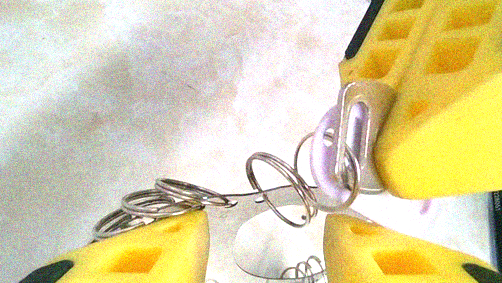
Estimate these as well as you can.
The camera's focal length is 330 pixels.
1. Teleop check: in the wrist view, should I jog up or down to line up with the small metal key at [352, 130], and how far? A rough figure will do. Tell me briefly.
Target offset 4 cm up.
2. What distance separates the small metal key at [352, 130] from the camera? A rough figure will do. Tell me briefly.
About 7 cm from the camera.
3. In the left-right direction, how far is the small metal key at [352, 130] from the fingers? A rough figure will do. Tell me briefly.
About 2 cm to the right.
